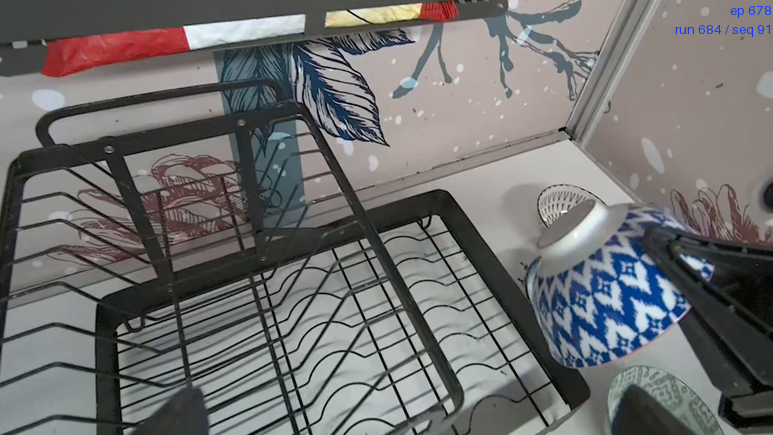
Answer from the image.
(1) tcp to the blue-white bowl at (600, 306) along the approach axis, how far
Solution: around 10.6 centimeters
